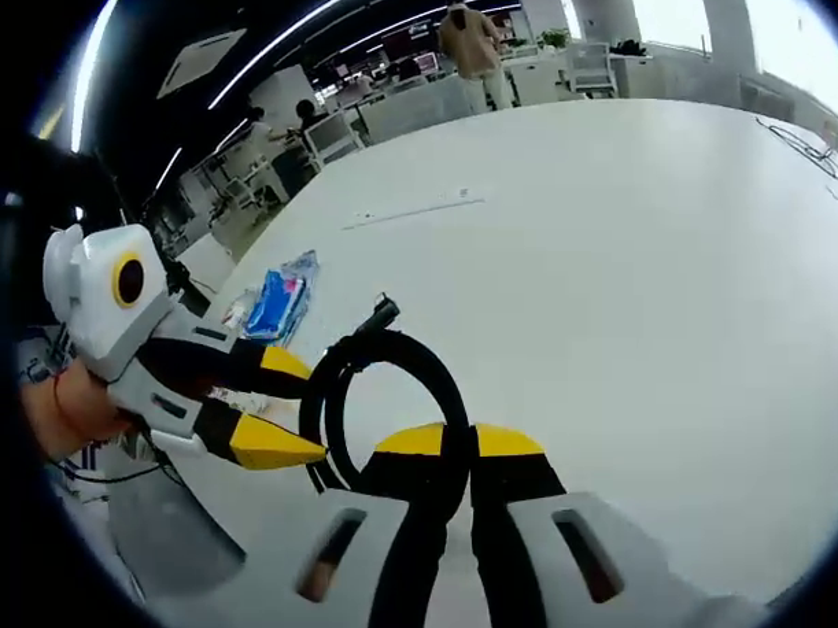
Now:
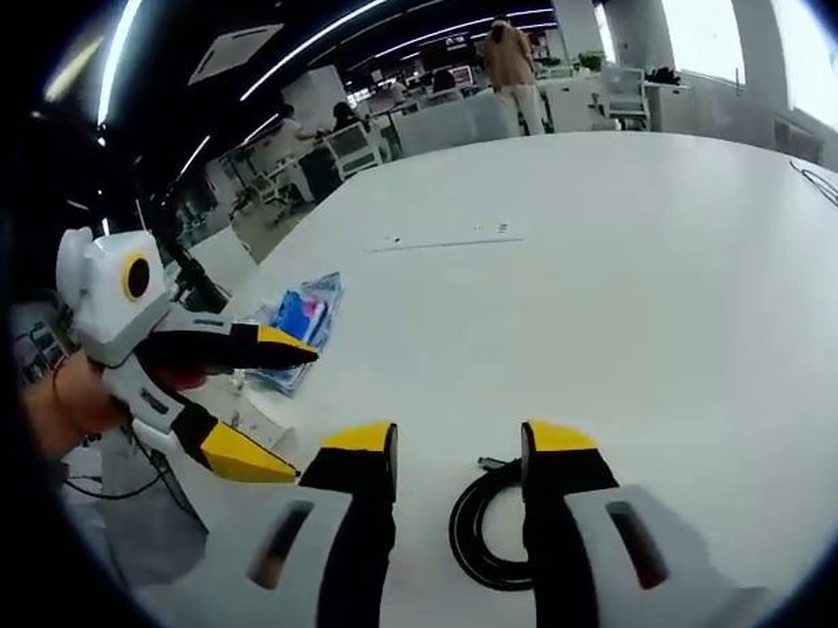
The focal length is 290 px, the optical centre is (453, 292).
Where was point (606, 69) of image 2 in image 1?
[571, 45]
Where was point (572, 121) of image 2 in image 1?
[539, 97]
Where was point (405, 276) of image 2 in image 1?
[377, 244]
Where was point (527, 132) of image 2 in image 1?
[494, 109]
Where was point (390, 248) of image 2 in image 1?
[362, 224]
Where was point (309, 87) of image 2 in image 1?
[277, 88]
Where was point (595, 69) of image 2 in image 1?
[560, 45]
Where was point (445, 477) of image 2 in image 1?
[422, 417]
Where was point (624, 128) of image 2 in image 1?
[592, 99]
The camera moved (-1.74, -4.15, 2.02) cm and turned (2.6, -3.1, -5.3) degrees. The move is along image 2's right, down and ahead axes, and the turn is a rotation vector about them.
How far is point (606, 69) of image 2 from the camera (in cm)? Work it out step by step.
Same point in image 1: (571, 45)
Lens distortion: too large to triangulate
Depth ≈ 189.4 cm
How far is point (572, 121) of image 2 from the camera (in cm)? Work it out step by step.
Same point in image 1: (539, 97)
Lens distortion: too large to triangulate
Depth ≈ 241.2 cm
